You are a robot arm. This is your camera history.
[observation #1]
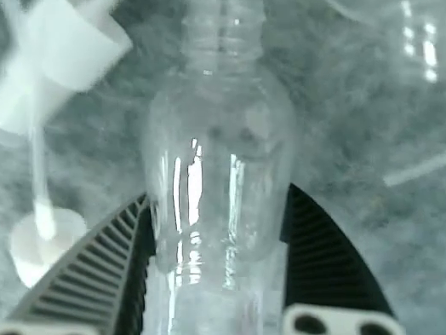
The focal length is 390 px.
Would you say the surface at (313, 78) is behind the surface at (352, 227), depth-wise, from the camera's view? no
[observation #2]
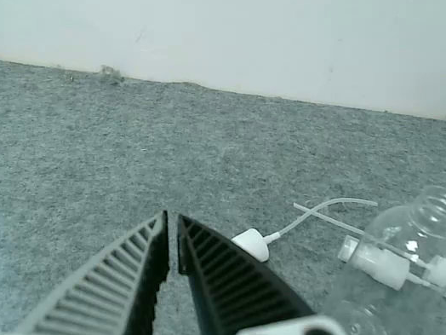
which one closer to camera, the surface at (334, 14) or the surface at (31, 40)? surface at (334, 14)
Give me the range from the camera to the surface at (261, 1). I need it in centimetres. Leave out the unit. 46.6
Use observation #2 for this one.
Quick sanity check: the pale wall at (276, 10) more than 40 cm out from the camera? yes
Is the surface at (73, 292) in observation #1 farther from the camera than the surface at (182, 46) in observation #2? no
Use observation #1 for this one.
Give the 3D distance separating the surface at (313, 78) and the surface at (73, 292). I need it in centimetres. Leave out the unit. 9.3
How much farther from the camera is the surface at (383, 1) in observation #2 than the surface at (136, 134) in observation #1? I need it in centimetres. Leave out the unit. 32.1
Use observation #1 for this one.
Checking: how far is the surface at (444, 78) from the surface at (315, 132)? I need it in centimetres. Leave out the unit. 4.4
